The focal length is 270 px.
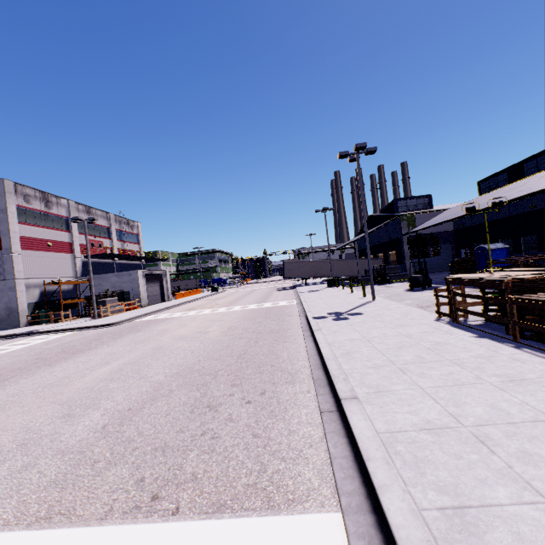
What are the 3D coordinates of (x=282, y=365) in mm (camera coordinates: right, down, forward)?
(295, 2812, 8219)

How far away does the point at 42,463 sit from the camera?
4703mm

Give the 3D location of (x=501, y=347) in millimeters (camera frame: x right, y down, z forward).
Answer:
(5788, 1908, 6898)

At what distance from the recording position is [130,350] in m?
12.6

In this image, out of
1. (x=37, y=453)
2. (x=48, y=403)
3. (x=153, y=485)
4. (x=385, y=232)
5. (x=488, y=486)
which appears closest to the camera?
(x=488, y=486)

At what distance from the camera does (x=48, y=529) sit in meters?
3.35

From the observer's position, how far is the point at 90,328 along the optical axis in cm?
2188

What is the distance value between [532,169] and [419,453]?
111 feet

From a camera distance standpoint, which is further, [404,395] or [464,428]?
[404,395]

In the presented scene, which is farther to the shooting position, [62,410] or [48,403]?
[48,403]

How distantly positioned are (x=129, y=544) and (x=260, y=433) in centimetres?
228

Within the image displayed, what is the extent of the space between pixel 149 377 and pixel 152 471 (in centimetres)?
480

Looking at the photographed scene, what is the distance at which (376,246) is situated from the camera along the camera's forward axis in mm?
44406

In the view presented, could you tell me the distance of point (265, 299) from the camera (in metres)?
30.3

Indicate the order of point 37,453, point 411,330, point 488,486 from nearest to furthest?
1. point 488,486
2. point 37,453
3. point 411,330

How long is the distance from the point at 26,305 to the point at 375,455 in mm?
35975

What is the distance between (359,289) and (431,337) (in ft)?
66.4

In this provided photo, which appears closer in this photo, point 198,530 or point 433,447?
point 198,530

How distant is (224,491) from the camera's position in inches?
142

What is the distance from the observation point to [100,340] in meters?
16.3

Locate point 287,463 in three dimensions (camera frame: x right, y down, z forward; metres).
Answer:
(0.22, 2.81, 4.01)

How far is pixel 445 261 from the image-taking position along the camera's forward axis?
33.8 meters

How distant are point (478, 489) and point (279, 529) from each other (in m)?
2.18
